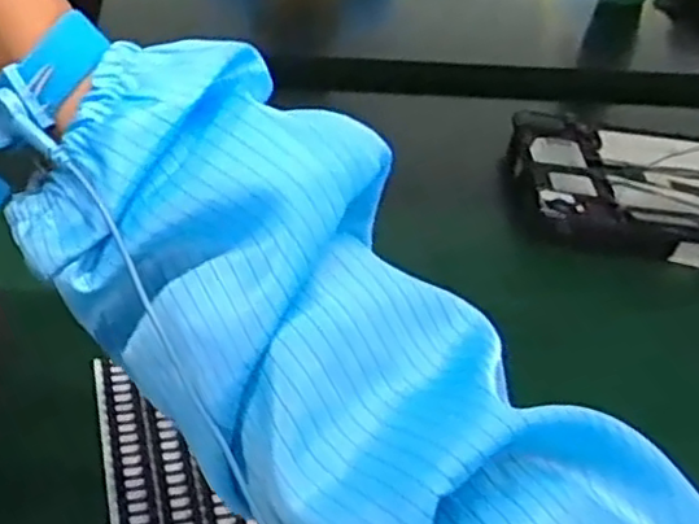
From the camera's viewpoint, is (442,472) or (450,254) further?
(450,254)

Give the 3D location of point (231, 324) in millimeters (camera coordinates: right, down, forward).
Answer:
(-35, 19, 241)

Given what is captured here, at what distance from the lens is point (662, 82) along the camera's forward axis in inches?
39.95

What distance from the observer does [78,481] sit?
389mm

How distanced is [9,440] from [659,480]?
284 mm

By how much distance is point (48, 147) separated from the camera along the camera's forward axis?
0.828ft

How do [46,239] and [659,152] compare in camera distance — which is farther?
[659,152]

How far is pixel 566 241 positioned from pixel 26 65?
439 millimetres

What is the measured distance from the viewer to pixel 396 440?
9.16 inches

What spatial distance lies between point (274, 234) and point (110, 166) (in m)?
0.055

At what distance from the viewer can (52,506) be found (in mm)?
378

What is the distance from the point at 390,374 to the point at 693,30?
1.080m

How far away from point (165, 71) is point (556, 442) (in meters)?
0.162

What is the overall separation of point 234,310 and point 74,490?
0.198 metres

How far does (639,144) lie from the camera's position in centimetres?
73.9

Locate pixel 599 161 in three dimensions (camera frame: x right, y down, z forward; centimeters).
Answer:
(19.5, -8.0, 70.5)

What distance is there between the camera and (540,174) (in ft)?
2.239

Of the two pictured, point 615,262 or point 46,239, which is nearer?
point 46,239

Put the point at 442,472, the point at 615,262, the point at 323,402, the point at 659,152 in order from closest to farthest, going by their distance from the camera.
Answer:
the point at 442,472
the point at 323,402
the point at 615,262
the point at 659,152

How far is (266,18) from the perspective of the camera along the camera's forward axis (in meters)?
1.505

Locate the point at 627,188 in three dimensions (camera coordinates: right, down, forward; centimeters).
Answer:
(20.7, -5.6, 68.0)

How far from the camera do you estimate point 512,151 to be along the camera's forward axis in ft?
2.281

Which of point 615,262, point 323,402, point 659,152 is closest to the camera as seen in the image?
point 323,402
